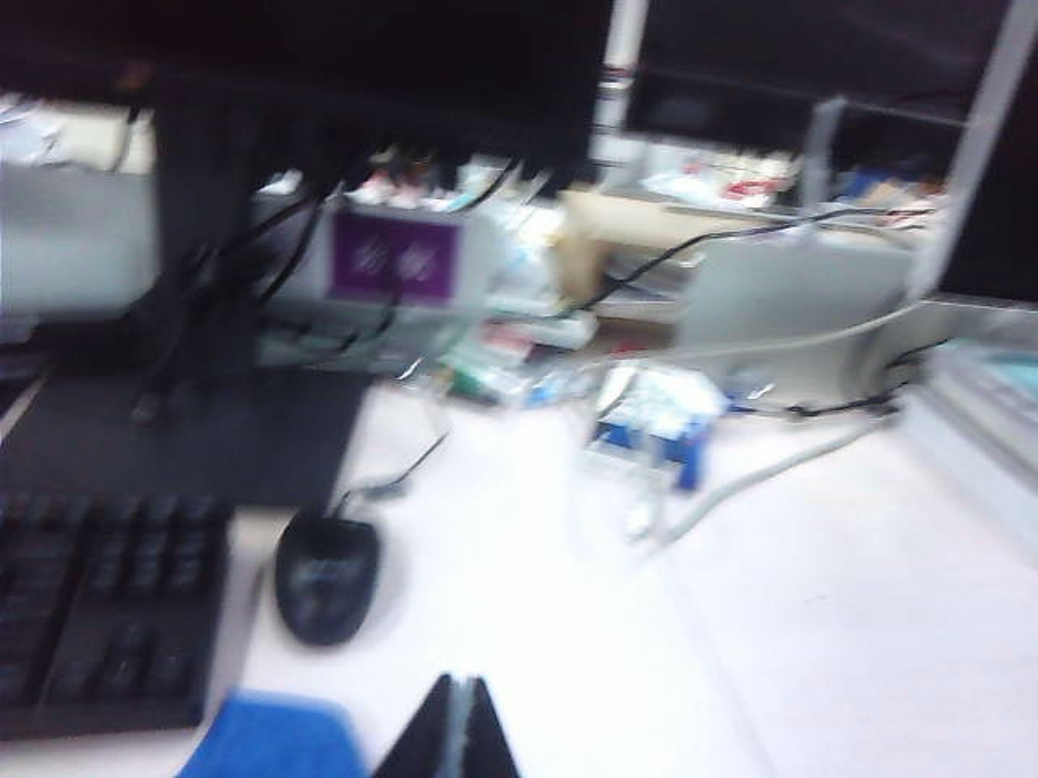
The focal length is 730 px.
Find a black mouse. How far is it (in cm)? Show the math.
Pixel: (326, 563)
Edges: (274, 571), (373, 590)
Size in pixels = √((373 − 274)² + (590 − 571)²) = 101 px
Real size ≈ 5.6 cm
Depth = focal length × real size / size in pixels = 730 × 5.6 / 101 = 40.5 cm
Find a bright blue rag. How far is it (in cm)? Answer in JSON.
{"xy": [265, 736], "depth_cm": 34.4}
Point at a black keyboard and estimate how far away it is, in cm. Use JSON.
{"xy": [109, 582], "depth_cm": 37.6}
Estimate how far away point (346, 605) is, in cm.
40.5
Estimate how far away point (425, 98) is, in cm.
44.1
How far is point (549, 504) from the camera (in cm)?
55.5
